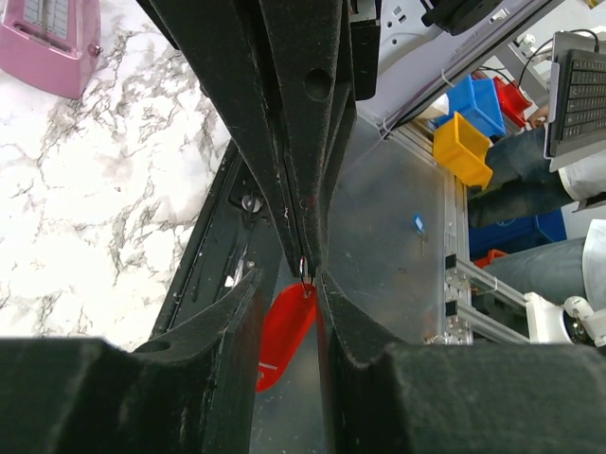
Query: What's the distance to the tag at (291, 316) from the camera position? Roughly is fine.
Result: Estimated at 148 mm.
